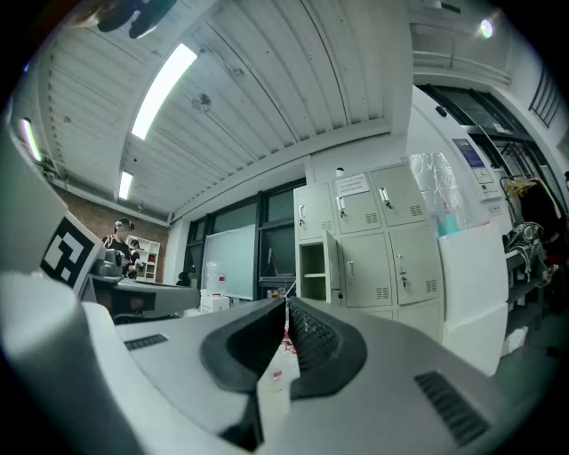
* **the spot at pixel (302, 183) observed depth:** 2.07 meters.
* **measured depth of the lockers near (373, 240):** 0.71 meters.
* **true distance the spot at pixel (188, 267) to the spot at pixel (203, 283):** 0.90 meters.
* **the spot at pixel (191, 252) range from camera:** 3.22 meters.
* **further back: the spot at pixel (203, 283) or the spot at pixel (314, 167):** The spot at pixel (203, 283).
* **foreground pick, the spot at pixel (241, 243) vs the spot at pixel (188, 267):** The spot at pixel (241, 243).
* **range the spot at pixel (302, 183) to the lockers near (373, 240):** 1.59 meters.
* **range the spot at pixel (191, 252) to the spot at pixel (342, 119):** 4.34 meters.
